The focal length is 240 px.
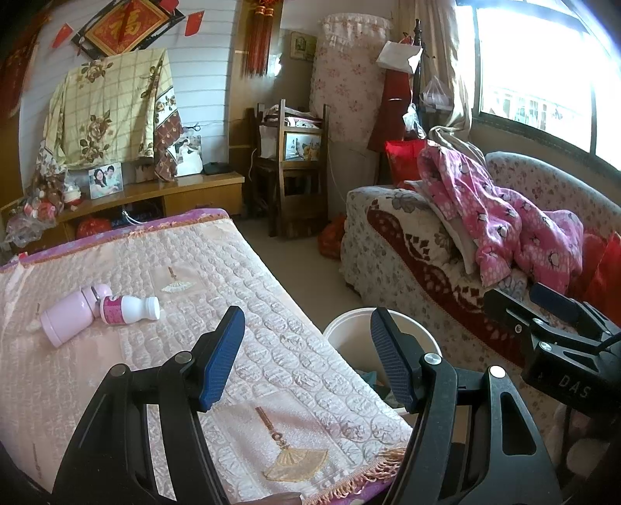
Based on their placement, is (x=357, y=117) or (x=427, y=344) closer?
(x=427, y=344)

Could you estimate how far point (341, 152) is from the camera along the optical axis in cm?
159.2

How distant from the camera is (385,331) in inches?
3.94

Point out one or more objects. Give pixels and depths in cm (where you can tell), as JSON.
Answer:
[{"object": "low wooden cabinet", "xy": [194, 194], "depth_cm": 134.1}, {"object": "pink flask", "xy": [74, 315]}, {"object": "pink label", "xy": [113, 310], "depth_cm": 28.6}, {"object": "pink quilted table cover", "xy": [278, 336], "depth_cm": 35.2}, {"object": "wooden chair", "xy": [295, 167], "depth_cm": 147.9}]

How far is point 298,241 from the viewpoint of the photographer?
160.1 centimetres

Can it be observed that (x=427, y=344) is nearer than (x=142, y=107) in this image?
Yes

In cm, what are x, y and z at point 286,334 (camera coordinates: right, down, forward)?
(-3.2, 12.3, 35.3)

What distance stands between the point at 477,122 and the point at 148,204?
219.2 cm

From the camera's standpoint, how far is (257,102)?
5.013 feet

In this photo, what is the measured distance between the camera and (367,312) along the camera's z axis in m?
0.532

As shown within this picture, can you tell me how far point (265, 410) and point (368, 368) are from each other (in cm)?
45.4

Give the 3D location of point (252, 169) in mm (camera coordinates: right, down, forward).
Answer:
(-412, -636, 1691)

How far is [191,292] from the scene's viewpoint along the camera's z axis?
1.362 ft

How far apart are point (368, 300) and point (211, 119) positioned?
62.05 inches

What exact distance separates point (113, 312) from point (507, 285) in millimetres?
945

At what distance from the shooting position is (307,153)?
149.2 cm

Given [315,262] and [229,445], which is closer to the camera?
[229,445]

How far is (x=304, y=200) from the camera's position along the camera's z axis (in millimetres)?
1542
